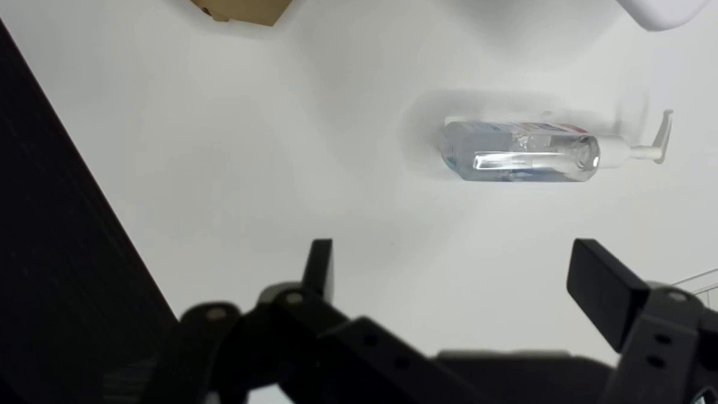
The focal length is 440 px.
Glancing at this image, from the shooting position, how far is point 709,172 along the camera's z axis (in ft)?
1.323

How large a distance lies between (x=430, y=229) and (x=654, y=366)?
0.324m

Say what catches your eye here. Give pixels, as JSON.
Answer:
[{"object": "spray bottle", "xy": [520, 151]}]

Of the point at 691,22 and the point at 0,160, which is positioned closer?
the point at 691,22

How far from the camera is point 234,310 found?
0.111 metres

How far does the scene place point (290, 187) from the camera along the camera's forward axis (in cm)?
37.9

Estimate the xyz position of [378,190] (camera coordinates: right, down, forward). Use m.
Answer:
(0.018, -0.010, 0.387)

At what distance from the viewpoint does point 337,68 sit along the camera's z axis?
1.131ft

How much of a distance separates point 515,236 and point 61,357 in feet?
4.949

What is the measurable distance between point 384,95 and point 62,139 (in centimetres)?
108.0

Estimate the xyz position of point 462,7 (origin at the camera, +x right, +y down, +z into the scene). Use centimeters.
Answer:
(7.9, -14.9, 33.4)

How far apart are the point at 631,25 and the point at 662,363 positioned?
35.2cm

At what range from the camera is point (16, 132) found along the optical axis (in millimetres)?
1105

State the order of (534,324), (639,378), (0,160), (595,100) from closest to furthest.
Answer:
1. (639,378)
2. (595,100)
3. (534,324)
4. (0,160)

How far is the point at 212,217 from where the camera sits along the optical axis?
1.260 ft

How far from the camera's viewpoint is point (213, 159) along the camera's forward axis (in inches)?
14.35

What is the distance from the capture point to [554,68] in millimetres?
356

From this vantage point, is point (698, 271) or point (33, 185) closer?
point (698, 271)
